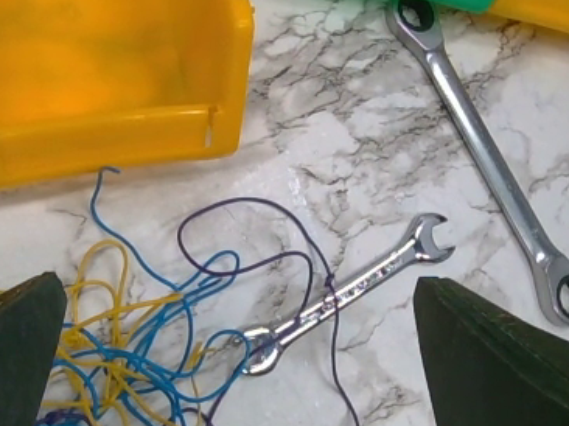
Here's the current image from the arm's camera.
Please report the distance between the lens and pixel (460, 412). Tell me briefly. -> In this image, the depth of pixel (460, 412) is roughly 118mm.
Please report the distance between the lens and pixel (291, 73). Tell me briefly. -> In this image, the depth of pixel (291, 73) is roughly 343mm.
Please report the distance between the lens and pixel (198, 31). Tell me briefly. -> In this image, the depth of pixel (198, 31) is roughly 282mm.
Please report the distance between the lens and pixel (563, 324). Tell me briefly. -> In this image, the depth of pixel (563, 324) is roughly 372mm.
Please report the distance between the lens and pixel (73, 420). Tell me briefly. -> In this image, the depth of pixel (73, 420) is roughly 263mm.
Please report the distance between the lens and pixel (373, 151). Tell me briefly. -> In this image, the depth of pixel (373, 151) is roughly 354mm.
